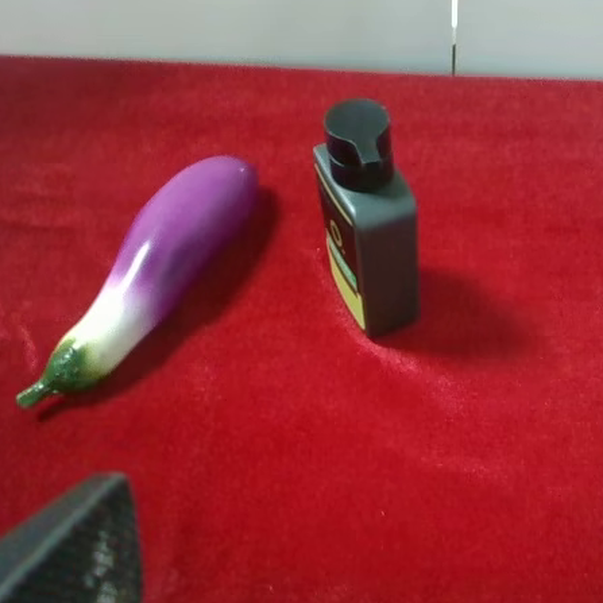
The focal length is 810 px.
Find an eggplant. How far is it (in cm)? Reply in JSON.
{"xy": [145, 267], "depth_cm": 44.3}
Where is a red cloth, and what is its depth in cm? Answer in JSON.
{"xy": [596, 437], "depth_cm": 41.5}
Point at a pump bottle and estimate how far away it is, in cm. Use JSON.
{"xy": [370, 239], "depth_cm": 38.6}
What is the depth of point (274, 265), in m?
0.490
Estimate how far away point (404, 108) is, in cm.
58.0
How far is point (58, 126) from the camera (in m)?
0.579
